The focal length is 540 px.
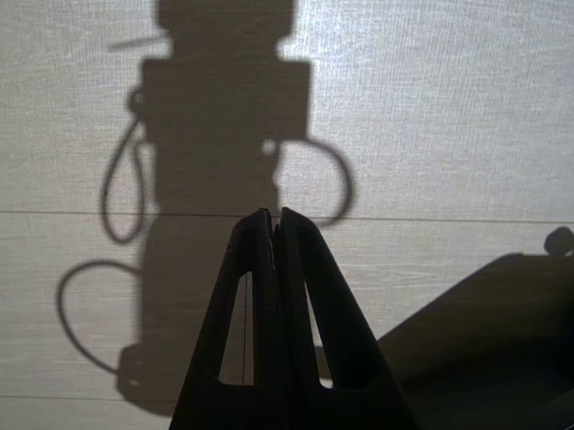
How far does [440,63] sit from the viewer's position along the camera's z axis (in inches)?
16.74

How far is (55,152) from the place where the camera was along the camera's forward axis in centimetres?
42.1

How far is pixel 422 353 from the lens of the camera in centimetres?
51.1

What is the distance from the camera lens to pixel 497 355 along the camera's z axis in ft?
1.69

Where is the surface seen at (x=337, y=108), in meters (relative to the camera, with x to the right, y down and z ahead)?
(0.037, -0.082, 0.430)

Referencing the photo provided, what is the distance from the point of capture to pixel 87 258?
0.45 m

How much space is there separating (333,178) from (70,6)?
24.0 cm

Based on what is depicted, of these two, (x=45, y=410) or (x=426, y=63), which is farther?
(x=45, y=410)

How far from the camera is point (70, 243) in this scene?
1.469ft

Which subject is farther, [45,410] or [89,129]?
[45,410]

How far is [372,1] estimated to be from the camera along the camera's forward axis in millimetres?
406

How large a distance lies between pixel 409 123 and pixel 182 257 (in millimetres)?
215

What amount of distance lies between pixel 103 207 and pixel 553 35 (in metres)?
0.37

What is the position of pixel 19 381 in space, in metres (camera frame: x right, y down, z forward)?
(-0.263, 0.164, 0.493)

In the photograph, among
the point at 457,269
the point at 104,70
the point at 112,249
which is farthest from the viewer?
the point at 457,269

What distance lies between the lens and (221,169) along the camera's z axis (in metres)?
0.44

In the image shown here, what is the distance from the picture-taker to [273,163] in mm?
440

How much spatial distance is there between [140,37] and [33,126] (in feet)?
0.37

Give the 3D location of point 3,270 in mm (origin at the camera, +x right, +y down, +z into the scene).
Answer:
(-253, 49, 451)

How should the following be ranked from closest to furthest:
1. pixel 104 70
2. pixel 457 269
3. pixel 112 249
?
pixel 104 70 → pixel 112 249 → pixel 457 269

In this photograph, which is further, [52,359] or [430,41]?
[52,359]

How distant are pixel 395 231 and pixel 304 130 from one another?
0.12 m

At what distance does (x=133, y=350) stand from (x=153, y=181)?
168 mm
